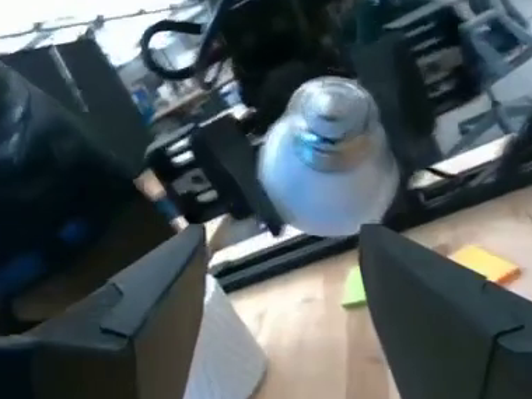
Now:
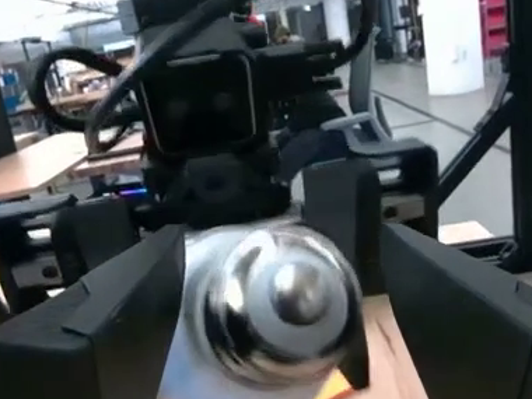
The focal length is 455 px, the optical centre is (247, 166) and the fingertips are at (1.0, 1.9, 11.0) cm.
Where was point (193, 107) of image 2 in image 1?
[259, 34]
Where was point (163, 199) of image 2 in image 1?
[258, 109]
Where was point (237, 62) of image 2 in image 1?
out of view
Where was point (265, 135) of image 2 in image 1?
[319, 38]
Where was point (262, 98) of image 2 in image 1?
[309, 11]
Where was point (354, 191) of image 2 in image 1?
[392, 57]
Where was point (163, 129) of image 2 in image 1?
[243, 58]
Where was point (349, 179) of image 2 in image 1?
[386, 50]
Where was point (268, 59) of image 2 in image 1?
out of view
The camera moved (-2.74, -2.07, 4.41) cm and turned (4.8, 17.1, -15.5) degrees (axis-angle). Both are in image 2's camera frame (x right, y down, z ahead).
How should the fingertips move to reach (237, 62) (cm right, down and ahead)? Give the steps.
Match in image 1: out of view, so can't triangulate
Estimated depth ≈ 18.7 cm
Right of the camera = (x − centre x) × depth ÷ focal length = (237 − 247) × 18.7 ÷ 455 = -0.4 cm
Down from the camera = (y − centre y) × depth ÷ focal length = (62 − 166) × 18.7 ÷ 455 = -4.3 cm
Offset = (right, down, depth) − fingertips = (-0.4, -4.3, 18.7) − (1.0, 1.9, 11.0) = (-1.4, -6.2, 7.7) cm
Would closing now pinch that exact spot? no
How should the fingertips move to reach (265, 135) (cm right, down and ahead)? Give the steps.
Match in image 1: (319, 38)
Lens distortion: small
Corrected for the turn = (319, 38) rotated by (-4.8, -17.1, 15.5) degrees = (209, 84)
Shift in x = 209 − 265 = -56 px
Pixels from centre = 209 − 247 = -38 px
Depth = (focal length × move right − pixels from centre × move ahead) ÷ shift = (455 × (-2.74) − (-38) × 4.41) ÷ (-56) = (-1246.7 − (-167.58)) ÷ (-56) = -1079.12 ÷ (-56) = 19.3 cm
Right of the camera = (x − centre x) × depth ÷ focal length = (265 − 247) × 19.3 ÷ 455 = 0.8 cm
Down from the camera = (y − centre y) × depth ÷ focal length = (135 − 166) × 19.3 ÷ 455 = -1.3 cm
Offset = (right, down, depth) − fingertips = (0.8, -1.3, 19.3) − (1.0, 1.9, 11.0) = (-0.2, -3.2, 8.3) cm
Would closing now pinch that exact spot? no
